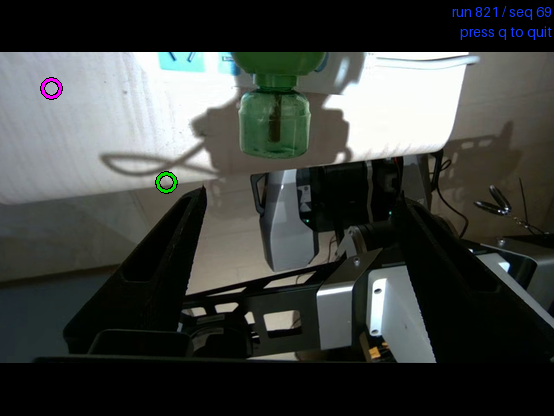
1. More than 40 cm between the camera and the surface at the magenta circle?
no
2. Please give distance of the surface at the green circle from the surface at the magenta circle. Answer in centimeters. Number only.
11.9
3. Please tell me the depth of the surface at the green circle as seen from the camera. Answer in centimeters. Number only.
28.9
